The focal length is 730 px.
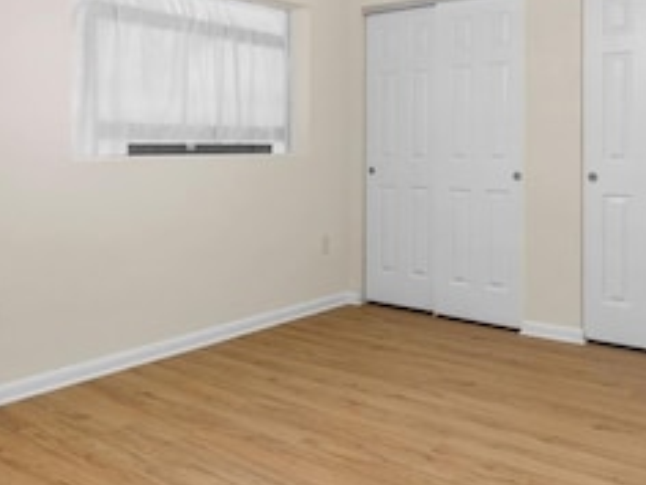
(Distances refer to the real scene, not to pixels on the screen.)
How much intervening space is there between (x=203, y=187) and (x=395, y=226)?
1553 mm

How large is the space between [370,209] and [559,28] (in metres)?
1.75

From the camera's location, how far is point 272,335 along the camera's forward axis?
14.5 ft

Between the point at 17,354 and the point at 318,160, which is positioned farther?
the point at 318,160

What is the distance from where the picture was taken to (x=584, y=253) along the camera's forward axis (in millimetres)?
4316

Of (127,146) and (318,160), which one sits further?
(318,160)

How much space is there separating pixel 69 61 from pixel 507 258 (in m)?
2.81

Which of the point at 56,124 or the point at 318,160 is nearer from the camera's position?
the point at 56,124

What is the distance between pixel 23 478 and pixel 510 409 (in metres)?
1.96

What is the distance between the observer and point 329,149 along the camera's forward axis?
198 inches

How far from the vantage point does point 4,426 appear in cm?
293

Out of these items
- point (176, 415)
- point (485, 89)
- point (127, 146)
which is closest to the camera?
point (176, 415)

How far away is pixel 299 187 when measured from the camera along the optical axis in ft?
15.8

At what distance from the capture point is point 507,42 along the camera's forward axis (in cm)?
447

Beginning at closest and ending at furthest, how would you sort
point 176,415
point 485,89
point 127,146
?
point 176,415 → point 127,146 → point 485,89

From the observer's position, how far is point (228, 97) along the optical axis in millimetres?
4397

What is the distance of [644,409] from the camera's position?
331 cm

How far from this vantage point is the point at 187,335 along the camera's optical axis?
4082mm

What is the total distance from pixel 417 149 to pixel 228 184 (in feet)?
4.55

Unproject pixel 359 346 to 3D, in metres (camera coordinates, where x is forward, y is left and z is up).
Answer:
(4.23, -0.19, -0.56)

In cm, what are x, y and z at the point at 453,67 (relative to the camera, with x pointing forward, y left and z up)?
(469, -82, 115)

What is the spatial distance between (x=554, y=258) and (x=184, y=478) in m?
2.68

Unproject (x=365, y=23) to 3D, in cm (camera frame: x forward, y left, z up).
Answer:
(508, -29, 157)
